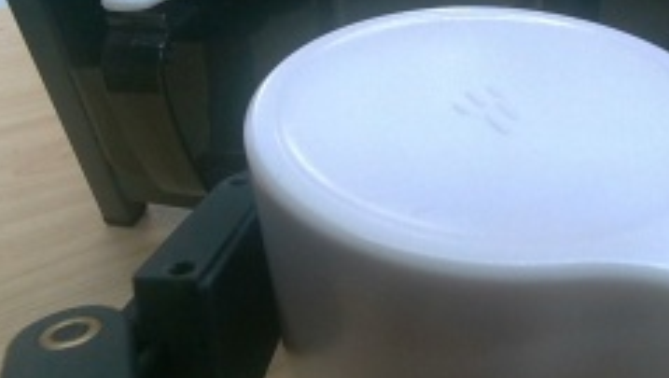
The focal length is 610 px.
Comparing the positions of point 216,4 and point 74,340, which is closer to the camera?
point 74,340

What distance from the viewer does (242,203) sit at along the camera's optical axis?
0.088m

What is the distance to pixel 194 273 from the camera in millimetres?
72

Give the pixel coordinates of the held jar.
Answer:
(482, 256)

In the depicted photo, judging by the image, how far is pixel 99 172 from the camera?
0.207 metres

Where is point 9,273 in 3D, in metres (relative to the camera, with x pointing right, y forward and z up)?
(-0.098, 0.206, -0.025)

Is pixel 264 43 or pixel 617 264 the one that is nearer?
pixel 617 264

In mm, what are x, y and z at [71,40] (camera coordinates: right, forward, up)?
(-69, 175, 40)

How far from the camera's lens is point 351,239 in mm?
55

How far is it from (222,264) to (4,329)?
142mm

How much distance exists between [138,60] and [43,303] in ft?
0.343

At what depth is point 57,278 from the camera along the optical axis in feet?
0.665

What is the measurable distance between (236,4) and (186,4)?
0.045ft

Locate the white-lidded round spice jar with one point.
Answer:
[516, 236]

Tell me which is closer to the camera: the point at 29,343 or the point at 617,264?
the point at 617,264

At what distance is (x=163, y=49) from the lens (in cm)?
12.1

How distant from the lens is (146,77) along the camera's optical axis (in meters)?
0.121

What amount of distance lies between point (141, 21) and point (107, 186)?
0.101 metres

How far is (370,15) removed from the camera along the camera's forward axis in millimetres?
131
